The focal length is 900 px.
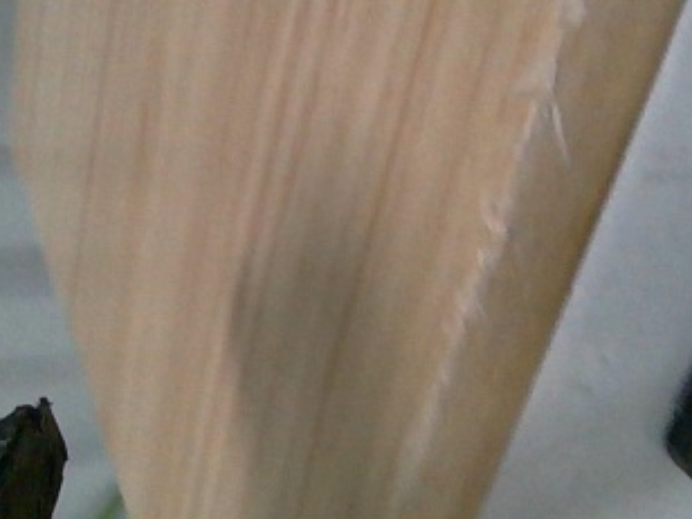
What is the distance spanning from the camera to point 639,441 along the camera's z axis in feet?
0.36

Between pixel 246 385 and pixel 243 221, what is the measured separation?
0.077 feet

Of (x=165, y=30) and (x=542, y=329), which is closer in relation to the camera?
(x=542, y=329)

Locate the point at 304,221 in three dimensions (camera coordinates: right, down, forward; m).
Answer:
(-0.005, -0.005, 0.111)

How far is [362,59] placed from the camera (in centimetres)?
9.8

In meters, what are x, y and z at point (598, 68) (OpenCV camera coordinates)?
(0.021, -0.016, 0.076)

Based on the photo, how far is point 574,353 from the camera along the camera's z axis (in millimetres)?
94

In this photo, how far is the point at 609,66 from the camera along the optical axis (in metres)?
0.08

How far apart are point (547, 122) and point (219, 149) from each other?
0.231 ft

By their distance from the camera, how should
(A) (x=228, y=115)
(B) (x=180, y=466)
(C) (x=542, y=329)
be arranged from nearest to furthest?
(C) (x=542, y=329)
(A) (x=228, y=115)
(B) (x=180, y=466)

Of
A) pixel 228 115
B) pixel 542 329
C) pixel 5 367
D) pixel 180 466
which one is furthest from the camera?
pixel 5 367

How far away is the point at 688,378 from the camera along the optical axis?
0.355 ft

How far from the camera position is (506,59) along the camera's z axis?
0.08 meters

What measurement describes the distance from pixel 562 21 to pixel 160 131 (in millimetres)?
106

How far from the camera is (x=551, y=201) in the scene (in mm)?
81

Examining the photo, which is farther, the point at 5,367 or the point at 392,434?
the point at 5,367

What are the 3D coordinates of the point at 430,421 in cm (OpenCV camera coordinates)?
(0.8, 1.6, 9.1)

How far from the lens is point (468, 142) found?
0.08m

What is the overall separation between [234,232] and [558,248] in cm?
5.9

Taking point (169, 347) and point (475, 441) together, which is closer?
point (475, 441)

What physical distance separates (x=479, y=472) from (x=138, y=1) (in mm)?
123

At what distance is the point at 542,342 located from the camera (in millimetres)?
90

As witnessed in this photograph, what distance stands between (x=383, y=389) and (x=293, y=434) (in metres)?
0.02
